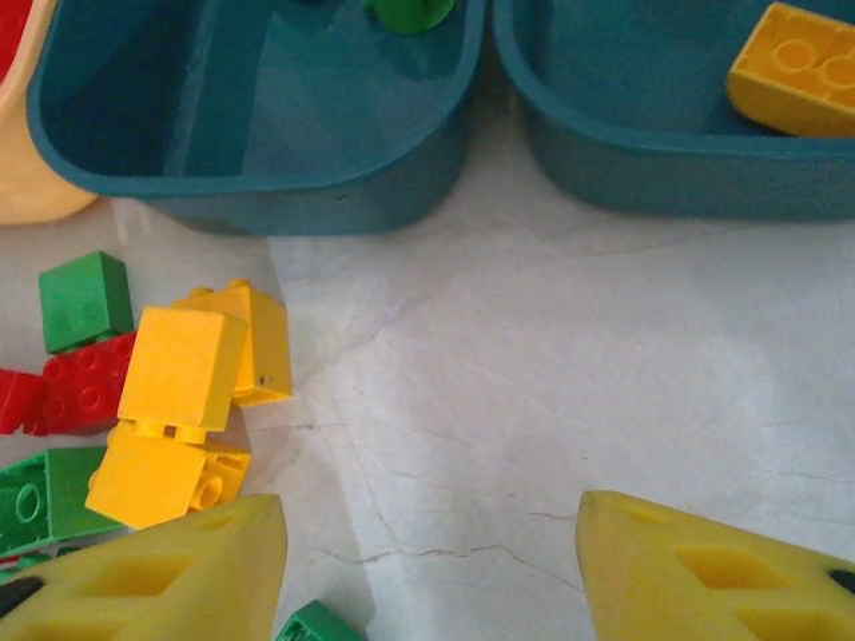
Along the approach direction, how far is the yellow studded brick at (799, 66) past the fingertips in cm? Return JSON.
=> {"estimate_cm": 13.4}
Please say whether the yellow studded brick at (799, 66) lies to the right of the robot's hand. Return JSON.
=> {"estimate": true}
